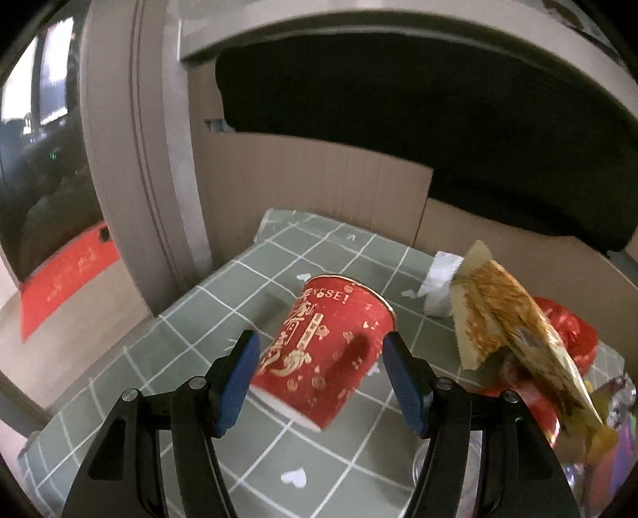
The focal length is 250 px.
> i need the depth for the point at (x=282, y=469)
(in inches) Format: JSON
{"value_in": 4.2}
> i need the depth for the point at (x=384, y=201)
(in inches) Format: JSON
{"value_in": 11.7}
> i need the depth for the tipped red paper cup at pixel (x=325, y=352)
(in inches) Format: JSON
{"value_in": 4.7}
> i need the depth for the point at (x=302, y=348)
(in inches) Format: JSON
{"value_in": 4.8}
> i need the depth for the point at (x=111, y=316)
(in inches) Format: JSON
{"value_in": 31.0}
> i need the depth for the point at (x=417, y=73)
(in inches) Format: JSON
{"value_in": 7.0}
